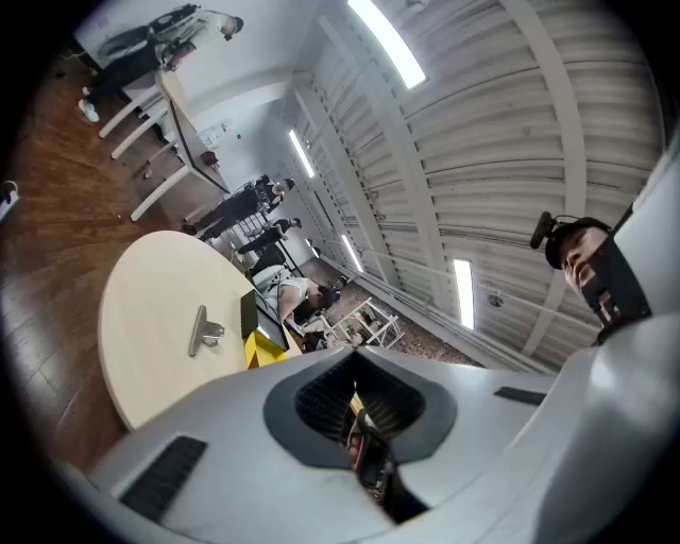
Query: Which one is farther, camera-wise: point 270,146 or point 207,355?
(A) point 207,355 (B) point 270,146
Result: B
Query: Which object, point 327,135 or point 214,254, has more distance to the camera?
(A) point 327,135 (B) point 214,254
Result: A
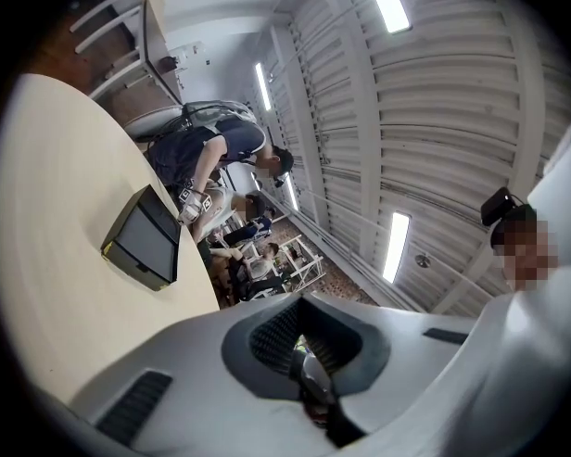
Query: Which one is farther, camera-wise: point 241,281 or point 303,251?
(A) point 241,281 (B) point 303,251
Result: B
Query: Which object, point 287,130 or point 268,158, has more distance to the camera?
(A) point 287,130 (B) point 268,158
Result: A
